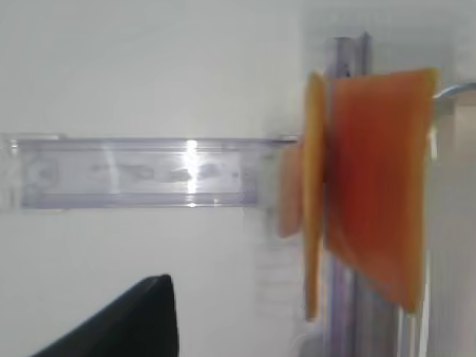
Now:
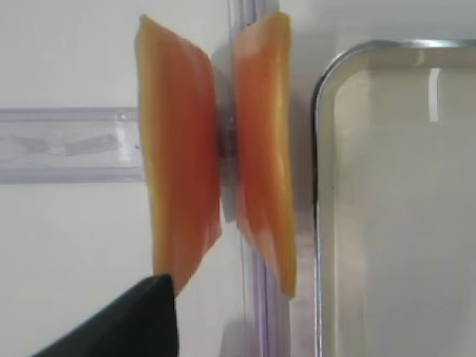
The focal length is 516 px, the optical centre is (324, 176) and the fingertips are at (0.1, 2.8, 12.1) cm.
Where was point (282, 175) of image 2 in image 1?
[418, 207]
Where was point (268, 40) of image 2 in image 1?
[412, 91]
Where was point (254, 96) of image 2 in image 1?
[386, 137]
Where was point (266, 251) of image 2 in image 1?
[378, 272]
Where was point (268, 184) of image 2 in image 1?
[402, 214]
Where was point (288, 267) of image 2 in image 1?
[416, 285]
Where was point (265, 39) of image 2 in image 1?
[407, 89]
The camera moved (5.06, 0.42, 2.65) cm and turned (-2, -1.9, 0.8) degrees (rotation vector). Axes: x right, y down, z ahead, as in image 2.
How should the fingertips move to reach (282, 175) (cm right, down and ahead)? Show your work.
Match in image 1: (418, 207)
Lens distortion: small
Corrected for the turn = (418, 207) rotated by (2, 1.9, -0.8) degrees = (436, 188)
Parallax in x = 436 - 282 = 154 px
Pixels from centre = 436 - 324 = 112 px
Depth = (focal length × move right - pixels from centre × move ahead) / parallax = (516 × 5.06 - 112 × 2.65) / 154 = (2610.96 - 296.8) / 154 = 2314.16 / 154 = 15.0 cm
Right of the camera = (x - centre x) × depth / focal length = (282 - 324) × 15.0 / 516 = -1.2 cm
Down from the camera = (y - centre y) × depth / focal length = (175 - 176) × 15.0 / 516 = 0.0 cm
From the fingertips = (right, down, depth) - fingertips = (-1.2, 0.0, 15.0) - (0.1, 2.8, 12.1) = (-1.3, -2.8, 2.9) cm
Between the fingers? no
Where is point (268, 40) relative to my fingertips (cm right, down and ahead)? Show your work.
Match in image 1: (412, 91)
Lens distortion: small
Corrected for the turn = (412, 91) rotated by (2, 1.9, -0.8) degrees = (429, 70)
Parallax in x = 429 - 268 = 161 px
Pixels from centre = 429 - 324 = 105 px
Depth = (focal length × move right - pixels from centre × move ahead) / parallax = (516 × 5.06 - 105 × 2.65) / 161 = (2610.96 - 278.25) / 161 = 2332.71 / 161 = 14.5 cm
Right of the camera = (x - centre x) × depth / focal length = (268 - 324) × 14.5 / 516 = -1.6 cm
Down from the camera = (y - centre y) × depth / focal length = (40 - 176) × 14.5 / 516 = -3.8 cm
From the fingertips = (right, down, depth) - fingertips = (-1.6, -3.8, 14.5) - (0.1, 2.8, 12.1) = (-1.7, -6.6, 2.4) cm
Between the fingers? no
